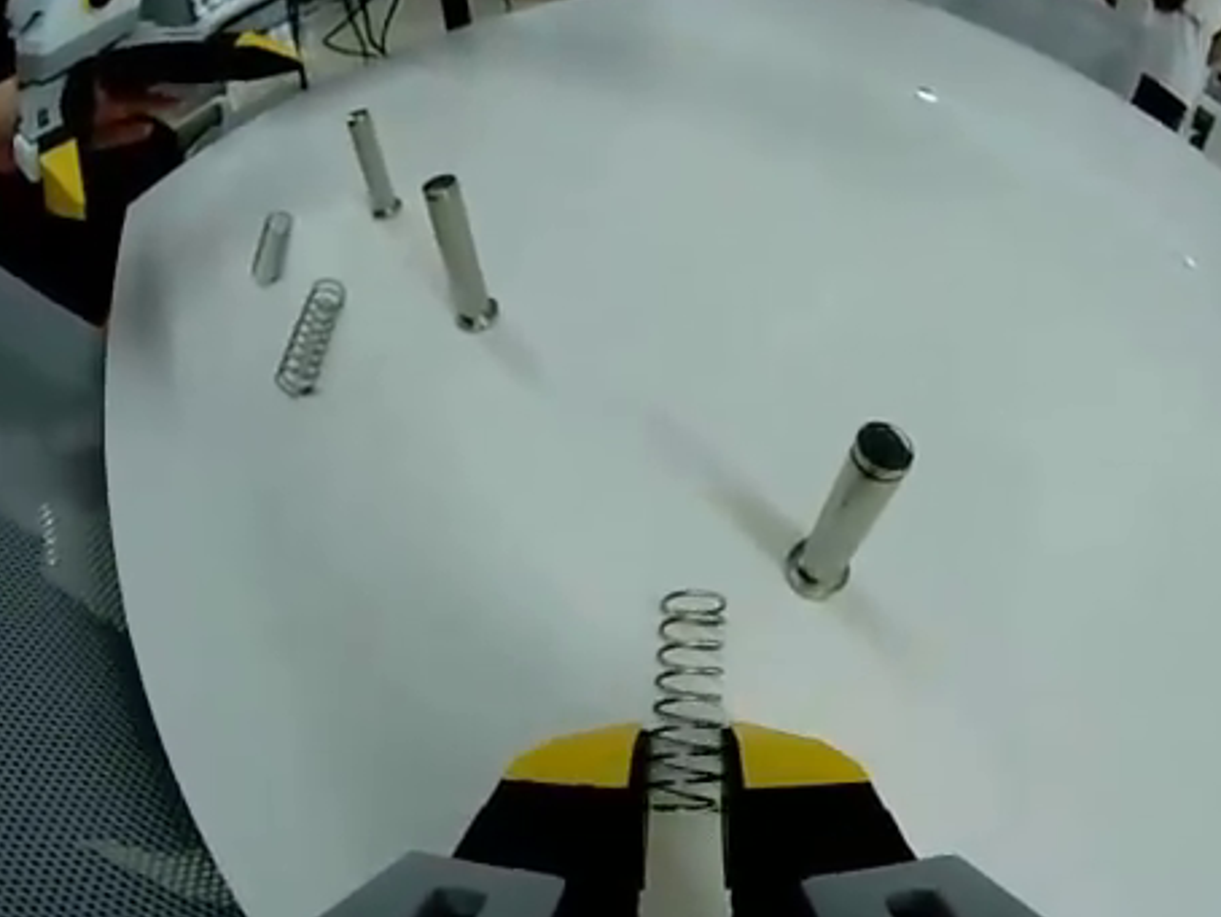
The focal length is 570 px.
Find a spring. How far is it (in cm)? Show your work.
Location: (687, 732)
Edges: (654, 700), (722, 700)
Size in the image = 722 - 654 = 68 px
Real size ≈ 1.6 cm
Distance = focal length × real size / size in the image = 570 × 1.6 / 68 = 13.4 cm
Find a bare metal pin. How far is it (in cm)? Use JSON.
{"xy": [447, 216], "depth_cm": 15.5}
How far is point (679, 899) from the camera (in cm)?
10.5
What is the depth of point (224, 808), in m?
0.105
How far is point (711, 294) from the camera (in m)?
0.203
